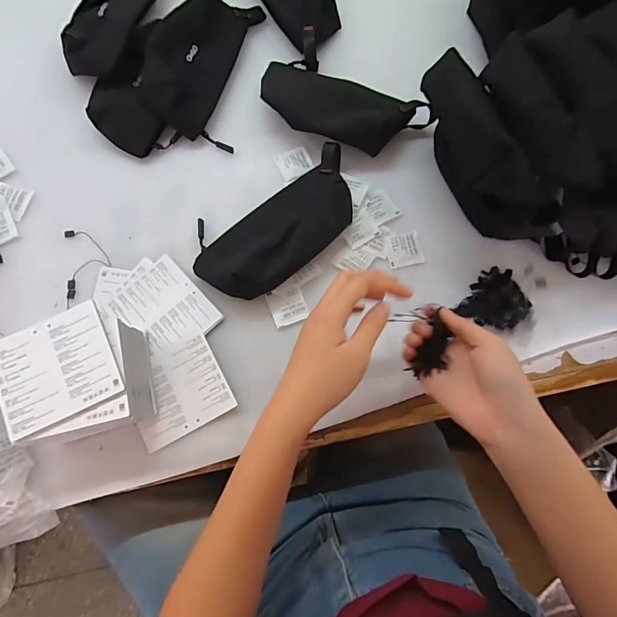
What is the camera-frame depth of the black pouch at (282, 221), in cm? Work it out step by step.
Opposite edges: (195, 274), (340, 149)
Physical size parallel to the image plane ≈ 21.5 cm
Size in the image = √((340 - 195)² + (274 - 149)²) = 191 px
Focal length ≈ 390 px
Depth = focal length × physical size / size in the image = 390 × 21.5 / 191 = 43.9 cm
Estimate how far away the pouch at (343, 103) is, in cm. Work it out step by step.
Opposite edges: (261, 83), (408, 125)
Physical size parallel to the image plane ≈ 18.9 cm
Size in the image = √((408 - 261)² + (125 - 83)²) = 153 px
Depth = focal length × physical size / size in the image = 390 × 18.9 / 153 = 48.2 cm
